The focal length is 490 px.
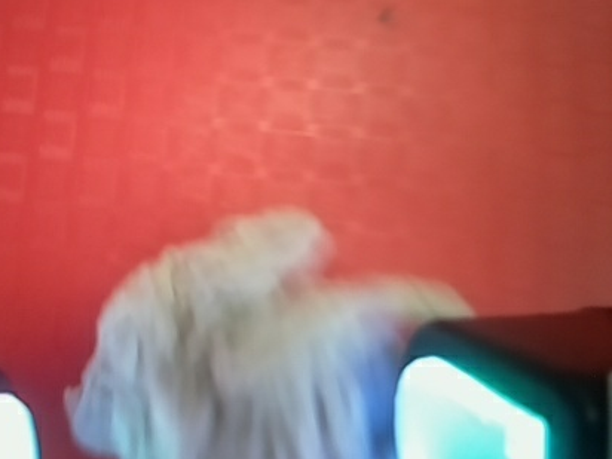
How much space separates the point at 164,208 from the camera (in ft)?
0.355

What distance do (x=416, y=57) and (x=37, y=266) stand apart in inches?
3.95

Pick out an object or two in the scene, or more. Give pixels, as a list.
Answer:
- paper (251, 389)

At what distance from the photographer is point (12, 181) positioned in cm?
10.2

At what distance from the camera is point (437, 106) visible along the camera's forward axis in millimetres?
118

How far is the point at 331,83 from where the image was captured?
0.373 ft

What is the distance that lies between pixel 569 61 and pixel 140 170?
10.6 centimetres

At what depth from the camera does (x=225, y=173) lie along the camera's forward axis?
110 mm

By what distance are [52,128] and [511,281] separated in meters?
0.112

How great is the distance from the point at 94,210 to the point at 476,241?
8.8 centimetres

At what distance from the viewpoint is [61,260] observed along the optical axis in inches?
4.12

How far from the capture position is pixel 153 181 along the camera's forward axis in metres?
0.108

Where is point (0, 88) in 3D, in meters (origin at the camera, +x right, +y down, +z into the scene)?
(-0.070, -0.033, 0.101)

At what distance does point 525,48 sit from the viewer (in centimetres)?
12.1

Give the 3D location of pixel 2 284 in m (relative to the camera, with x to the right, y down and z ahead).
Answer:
(-0.069, 0.013, 0.102)
